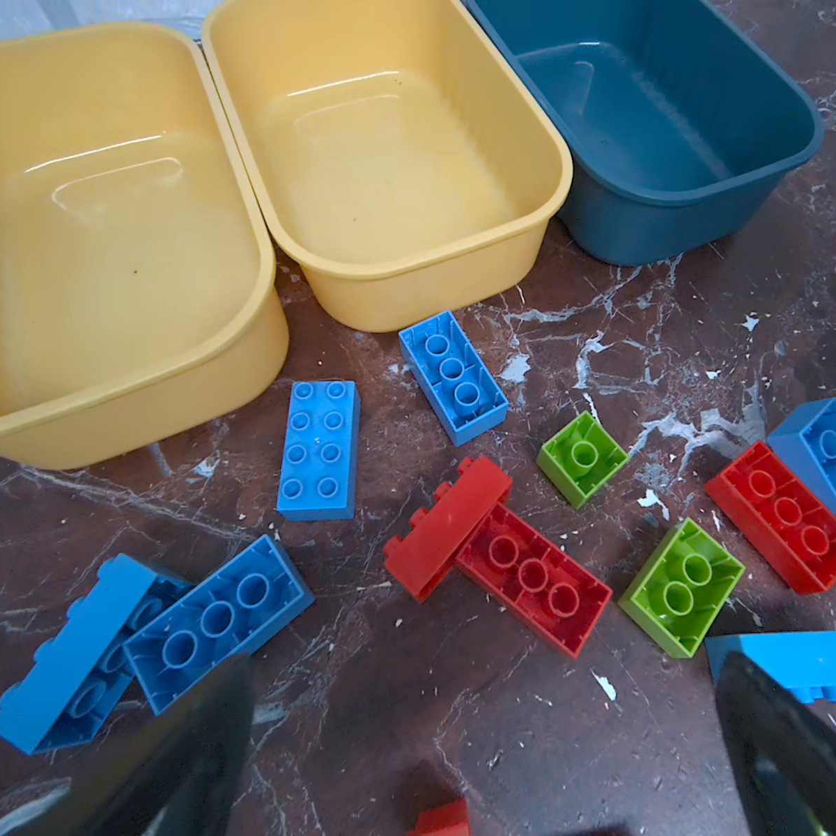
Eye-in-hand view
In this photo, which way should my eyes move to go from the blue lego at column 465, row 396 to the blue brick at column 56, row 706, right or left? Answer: Left.
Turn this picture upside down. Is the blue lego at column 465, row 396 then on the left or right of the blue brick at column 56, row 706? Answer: Left.
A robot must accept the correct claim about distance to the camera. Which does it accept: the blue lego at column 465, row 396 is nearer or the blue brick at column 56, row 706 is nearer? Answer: The blue brick is nearer.
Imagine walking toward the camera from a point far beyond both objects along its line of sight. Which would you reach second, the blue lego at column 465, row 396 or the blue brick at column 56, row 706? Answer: The blue brick.
